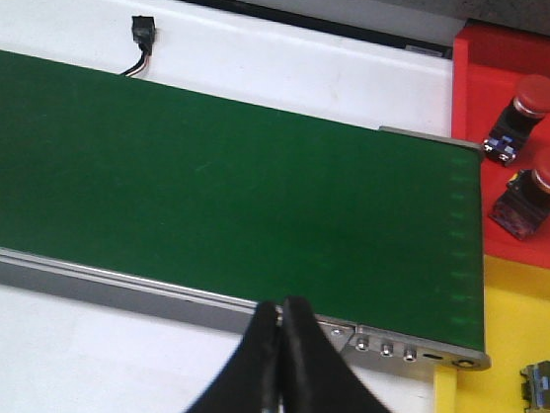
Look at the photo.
the depth at the yellow tray near 501,326 in mm? Answer in a sentence.
Its depth is about 359 millimetres.
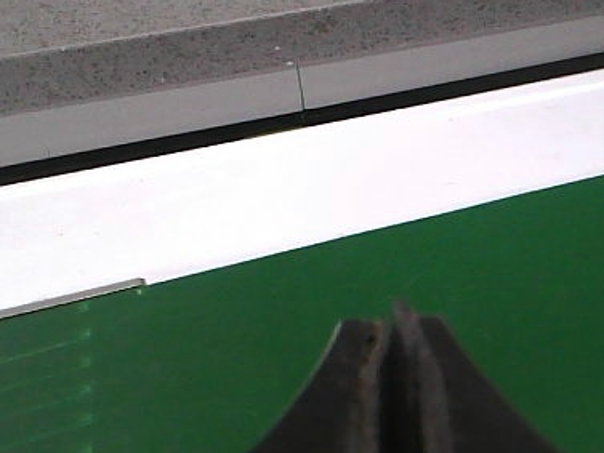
the depth at the surface at 471,194 in mm? Answer in a sentence.
Its depth is about 503 millimetres.
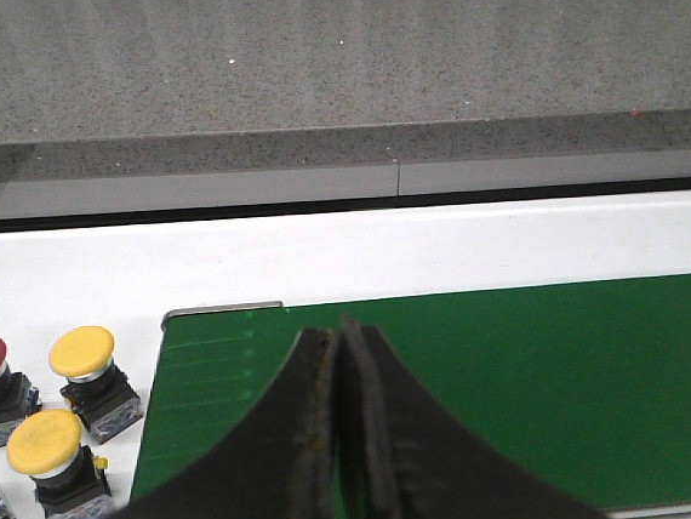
the depth at the white worktop near 310,261 in mm? Answer in a sentence.
Its depth is about 532 millimetres.
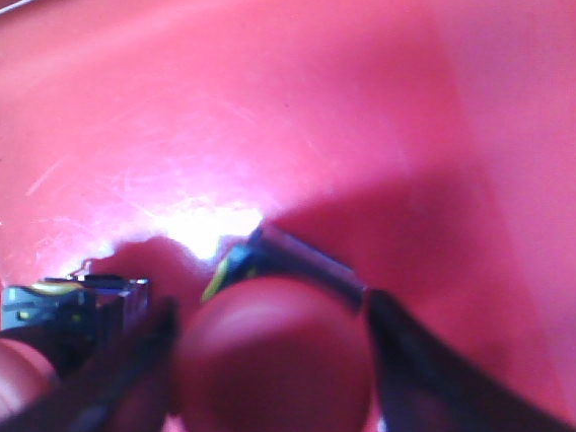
the depth at the red tray near 304,86 in mm? Answer in a sentence.
Its depth is about 162 millimetres.
